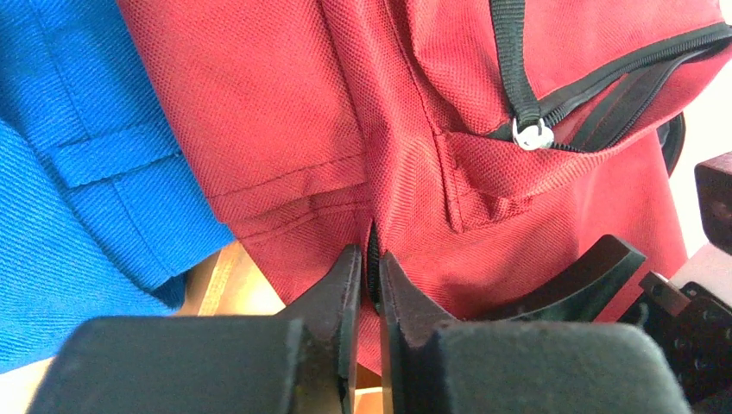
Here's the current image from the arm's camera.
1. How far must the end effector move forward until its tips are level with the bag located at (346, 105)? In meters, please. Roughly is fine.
0.03 m.
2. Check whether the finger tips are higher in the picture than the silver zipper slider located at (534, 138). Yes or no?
No.
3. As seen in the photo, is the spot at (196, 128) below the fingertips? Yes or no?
No.
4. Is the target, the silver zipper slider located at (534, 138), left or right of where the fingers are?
Right.
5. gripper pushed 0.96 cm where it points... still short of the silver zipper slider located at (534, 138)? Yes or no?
Yes.
